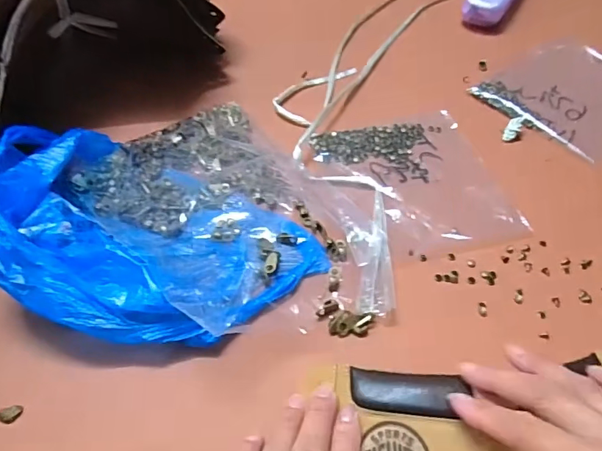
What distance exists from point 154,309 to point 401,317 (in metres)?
0.163

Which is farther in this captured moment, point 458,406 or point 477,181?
point 477,181

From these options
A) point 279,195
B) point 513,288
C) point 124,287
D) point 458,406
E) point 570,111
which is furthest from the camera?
point 570,111

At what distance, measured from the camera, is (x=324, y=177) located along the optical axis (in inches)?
15.91

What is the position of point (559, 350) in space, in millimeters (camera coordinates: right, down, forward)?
(168, 81, 309)

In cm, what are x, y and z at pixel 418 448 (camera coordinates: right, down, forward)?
(6.6, 12.6, 26.7)

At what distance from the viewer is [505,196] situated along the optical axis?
0.393 m

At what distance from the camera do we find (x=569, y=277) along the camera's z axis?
1.132 feet

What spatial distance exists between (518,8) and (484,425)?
20.63 inches

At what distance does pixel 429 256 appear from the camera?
0.357 metres

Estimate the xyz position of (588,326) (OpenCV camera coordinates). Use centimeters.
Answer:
(19.5, 6.9, 32.2)

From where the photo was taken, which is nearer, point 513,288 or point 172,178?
point 513,288

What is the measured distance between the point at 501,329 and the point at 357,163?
0.593 feet

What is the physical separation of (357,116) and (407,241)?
0.153 m

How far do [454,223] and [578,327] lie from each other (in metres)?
0.111

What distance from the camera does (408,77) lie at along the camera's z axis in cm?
49.0

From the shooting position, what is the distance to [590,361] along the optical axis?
301 millimetres

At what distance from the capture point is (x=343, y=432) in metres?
0.266

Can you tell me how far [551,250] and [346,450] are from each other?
22.0 cm

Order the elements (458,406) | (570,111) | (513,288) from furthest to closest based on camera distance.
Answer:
(570,111)
(513,288)
(458,406)

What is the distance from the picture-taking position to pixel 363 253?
352 mm

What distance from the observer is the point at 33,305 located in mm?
291

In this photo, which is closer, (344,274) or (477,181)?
(344,274)
